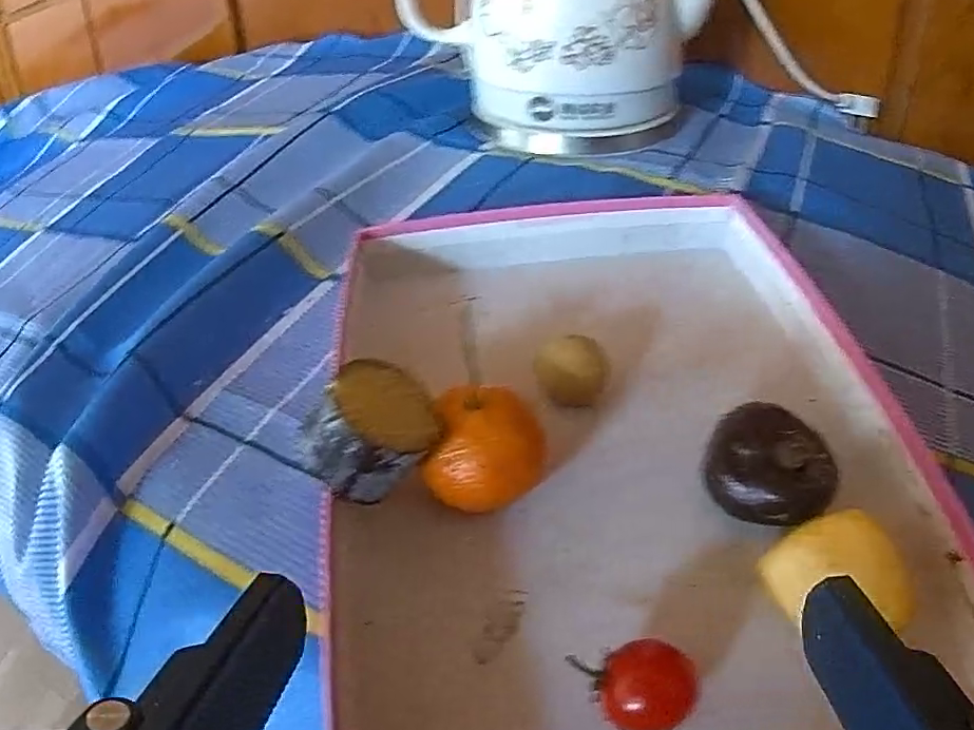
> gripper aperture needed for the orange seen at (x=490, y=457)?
32 mm
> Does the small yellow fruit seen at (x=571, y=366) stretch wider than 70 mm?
no
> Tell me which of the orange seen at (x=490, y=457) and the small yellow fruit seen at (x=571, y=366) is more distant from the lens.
the small yellow fruit
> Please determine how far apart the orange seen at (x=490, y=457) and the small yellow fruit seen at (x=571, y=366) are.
55 mm
